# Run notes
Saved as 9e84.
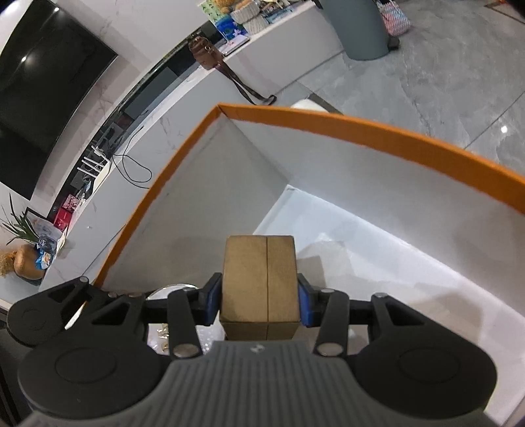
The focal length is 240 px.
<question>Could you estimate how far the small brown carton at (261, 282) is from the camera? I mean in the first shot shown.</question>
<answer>about 123 mm</answer>
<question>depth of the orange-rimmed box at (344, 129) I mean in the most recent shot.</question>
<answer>about 103 mm</answer>
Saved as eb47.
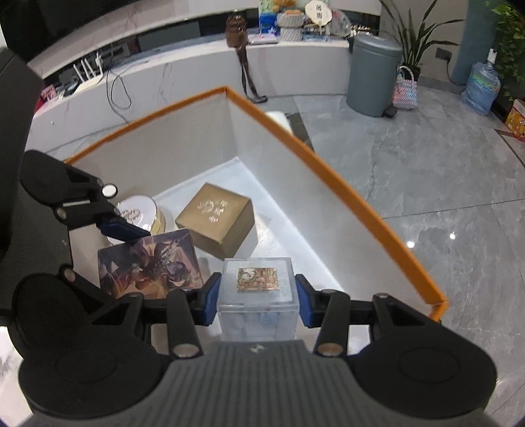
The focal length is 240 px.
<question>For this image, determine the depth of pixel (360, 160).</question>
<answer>about 909 mm</answer>
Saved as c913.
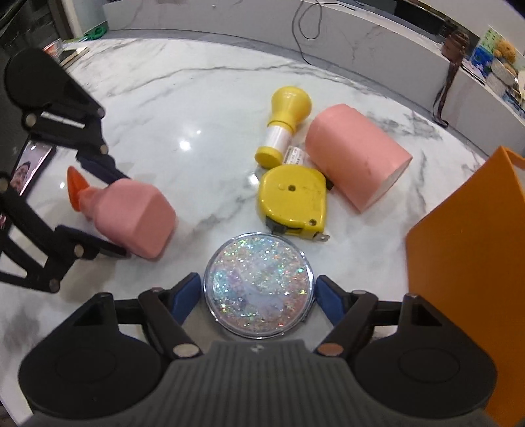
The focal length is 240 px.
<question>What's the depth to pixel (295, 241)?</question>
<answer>about 178 mm</answer>
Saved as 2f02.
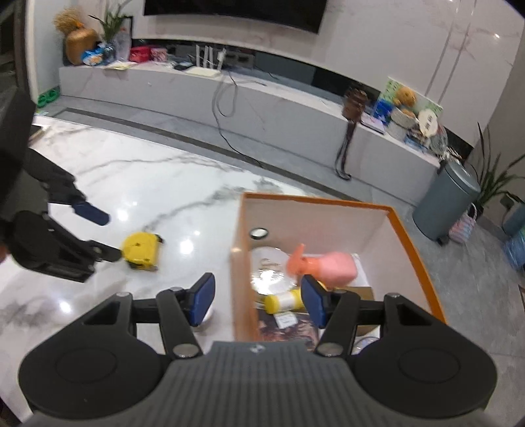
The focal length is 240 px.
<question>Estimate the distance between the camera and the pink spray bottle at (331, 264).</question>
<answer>about 310 mm</answer>
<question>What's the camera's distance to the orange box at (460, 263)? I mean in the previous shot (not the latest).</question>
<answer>about 108 mm</answer>
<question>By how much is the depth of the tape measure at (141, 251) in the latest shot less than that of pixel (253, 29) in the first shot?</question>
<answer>628 mm</answer>
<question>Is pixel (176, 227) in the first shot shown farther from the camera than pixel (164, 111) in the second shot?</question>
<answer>no</answer>
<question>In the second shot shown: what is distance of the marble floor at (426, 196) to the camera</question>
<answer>about 784 mm</answer>
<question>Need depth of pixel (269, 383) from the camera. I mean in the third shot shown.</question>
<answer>about 42 mm</answer>
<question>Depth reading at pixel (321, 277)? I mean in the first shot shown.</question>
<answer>about 191 mm</answer>
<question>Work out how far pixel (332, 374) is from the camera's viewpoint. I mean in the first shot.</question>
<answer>about 47 mm</answer>
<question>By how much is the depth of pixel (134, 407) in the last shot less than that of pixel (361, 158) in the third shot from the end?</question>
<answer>880 mm</answer>
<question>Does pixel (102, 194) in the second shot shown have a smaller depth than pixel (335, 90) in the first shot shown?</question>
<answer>yes</answer>
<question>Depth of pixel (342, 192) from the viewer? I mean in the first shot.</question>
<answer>about 171 mm</answer>
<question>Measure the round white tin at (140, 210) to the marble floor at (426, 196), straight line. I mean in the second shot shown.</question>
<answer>about 945 mm</answer>
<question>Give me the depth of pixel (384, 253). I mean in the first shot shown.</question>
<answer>about 169 mm</answer>
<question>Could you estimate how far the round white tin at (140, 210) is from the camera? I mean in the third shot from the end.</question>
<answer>about 270 mm</answer>
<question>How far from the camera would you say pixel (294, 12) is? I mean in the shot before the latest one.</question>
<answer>about 858 mm</answer>
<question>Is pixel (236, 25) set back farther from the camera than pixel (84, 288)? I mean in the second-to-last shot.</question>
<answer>yes</answer>
